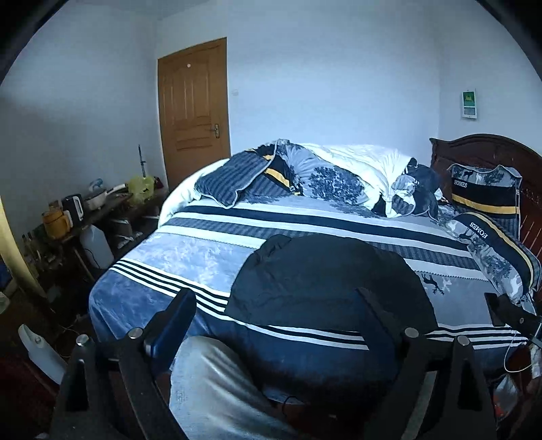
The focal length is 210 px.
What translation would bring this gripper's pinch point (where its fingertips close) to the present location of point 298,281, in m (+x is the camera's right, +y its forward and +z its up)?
(0.064, 0.346, -0.081)

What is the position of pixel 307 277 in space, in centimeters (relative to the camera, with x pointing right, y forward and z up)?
(8.7, 48.5, -10.7)

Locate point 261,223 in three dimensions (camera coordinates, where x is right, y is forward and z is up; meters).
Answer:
(-0.042, 0.937, 0.040)

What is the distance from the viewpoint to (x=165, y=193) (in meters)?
1.910

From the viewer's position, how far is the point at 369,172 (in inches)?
41.22

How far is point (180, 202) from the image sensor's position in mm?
1186

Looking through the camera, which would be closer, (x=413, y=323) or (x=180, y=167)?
(x=413, y=323)

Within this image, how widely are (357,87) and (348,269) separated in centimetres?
206.9

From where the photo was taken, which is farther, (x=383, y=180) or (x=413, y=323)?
(x=383, y=180)

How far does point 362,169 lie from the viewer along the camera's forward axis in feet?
3.481

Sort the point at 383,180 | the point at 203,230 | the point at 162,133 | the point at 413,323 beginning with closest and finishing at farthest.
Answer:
the point at 413,323, the point at 203,230, the point at 383,180, the point at 162,133

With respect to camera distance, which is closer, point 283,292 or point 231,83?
point 283,292

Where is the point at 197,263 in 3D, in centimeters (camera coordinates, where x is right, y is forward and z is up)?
(-25.1, 67.7, -10.6)

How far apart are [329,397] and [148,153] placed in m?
2.796

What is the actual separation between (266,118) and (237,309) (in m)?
2.065

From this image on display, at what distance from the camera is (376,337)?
8.5 centimetres

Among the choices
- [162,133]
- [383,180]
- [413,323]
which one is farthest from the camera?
[162,133]

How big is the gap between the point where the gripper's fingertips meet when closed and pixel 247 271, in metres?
0.402

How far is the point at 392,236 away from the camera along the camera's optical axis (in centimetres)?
81.0

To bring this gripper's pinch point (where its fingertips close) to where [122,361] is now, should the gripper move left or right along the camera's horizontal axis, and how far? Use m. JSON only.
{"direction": "left", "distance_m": 0.059}

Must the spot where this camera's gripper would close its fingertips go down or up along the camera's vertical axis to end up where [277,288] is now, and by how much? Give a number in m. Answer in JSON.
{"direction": "down", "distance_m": 0.095}

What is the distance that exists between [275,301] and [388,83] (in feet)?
7.732

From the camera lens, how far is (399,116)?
1653 millimetres

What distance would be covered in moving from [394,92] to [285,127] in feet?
4.275

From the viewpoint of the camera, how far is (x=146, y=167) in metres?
2.141

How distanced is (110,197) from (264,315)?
66.81 inches

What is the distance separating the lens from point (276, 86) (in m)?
1.783
